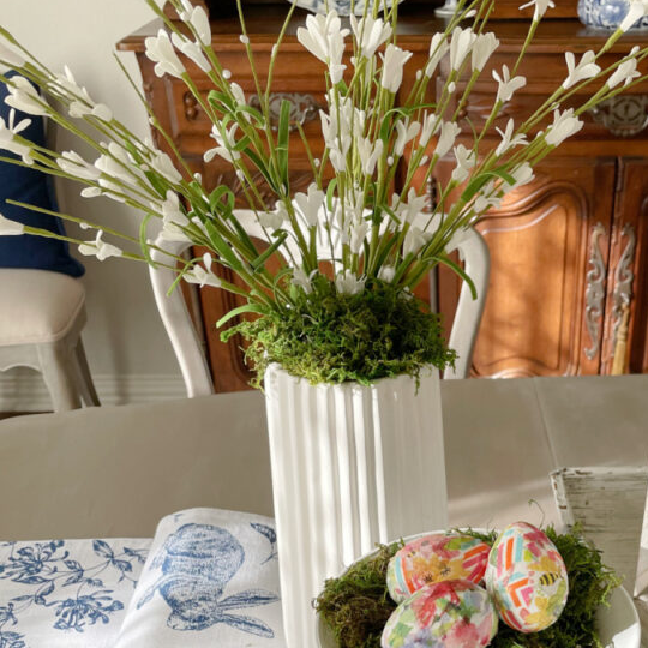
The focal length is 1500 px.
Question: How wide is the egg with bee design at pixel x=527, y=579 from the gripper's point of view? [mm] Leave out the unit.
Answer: 46

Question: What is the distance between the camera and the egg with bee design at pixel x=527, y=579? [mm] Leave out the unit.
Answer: 843

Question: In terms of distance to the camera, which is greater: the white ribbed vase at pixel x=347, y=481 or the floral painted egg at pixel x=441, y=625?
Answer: white ribbed vase

